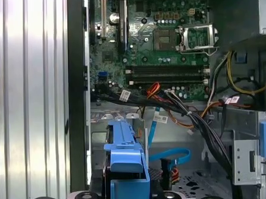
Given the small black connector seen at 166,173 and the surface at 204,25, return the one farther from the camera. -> It's the surface at 204,25.
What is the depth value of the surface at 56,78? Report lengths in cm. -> 45.3 centimeters.
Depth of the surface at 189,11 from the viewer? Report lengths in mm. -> About 460 millimeters.
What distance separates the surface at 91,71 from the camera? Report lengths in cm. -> Somewhere near 44.3 centimeters.
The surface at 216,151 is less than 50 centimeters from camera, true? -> Yes
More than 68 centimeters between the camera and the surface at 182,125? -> No
